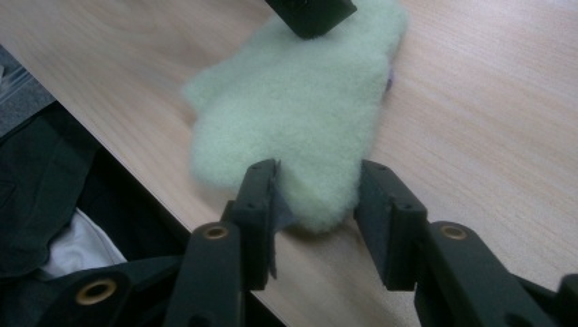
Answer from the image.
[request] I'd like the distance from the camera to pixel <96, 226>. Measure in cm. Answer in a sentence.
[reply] The depth of pixel <96, 226> is 22.7 cm.
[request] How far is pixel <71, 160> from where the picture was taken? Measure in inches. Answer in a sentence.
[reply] Pixel <71, 160> has a depth from the camera of 9.8 in.
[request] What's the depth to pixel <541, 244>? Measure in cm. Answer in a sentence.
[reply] Looking through the camera, pixel <541, 244> is about 10.2 cm away.
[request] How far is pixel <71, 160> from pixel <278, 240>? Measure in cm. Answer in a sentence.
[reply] Between pixel <71, 160> and pixel <278, 240>, the distance is 22.8 cm.
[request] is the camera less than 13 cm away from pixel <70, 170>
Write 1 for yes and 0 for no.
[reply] 0
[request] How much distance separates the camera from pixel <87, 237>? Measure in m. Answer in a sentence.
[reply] The camera sees pixel <87, 237> at a depth of 0.222 m.
